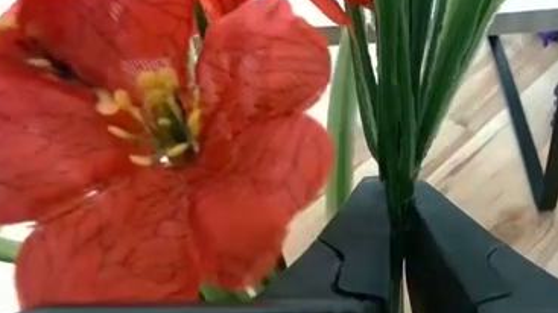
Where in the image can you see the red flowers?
(125,101)

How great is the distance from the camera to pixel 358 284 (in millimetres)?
63

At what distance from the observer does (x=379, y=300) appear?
2.36 inches

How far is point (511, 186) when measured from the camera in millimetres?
316

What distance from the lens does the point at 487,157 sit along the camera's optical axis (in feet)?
1.106

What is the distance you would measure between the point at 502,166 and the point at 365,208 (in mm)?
280

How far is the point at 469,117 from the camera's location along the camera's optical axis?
36.7 cm

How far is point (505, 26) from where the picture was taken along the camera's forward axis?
0.686 ft

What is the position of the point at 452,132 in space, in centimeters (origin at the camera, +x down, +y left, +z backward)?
(-1.8, -13.3, -36.2)

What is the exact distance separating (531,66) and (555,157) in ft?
0.541

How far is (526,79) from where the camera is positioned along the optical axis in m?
0.380

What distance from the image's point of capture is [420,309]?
8.2 centimetres

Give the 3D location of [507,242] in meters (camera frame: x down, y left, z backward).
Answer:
(0.053, -0.140, -0.290)
